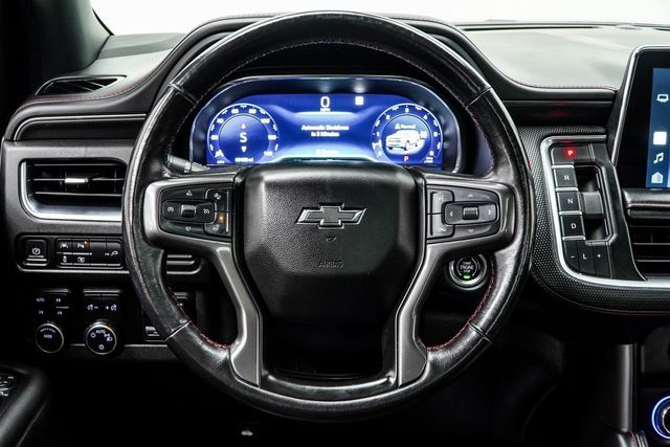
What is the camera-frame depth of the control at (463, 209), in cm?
74.6
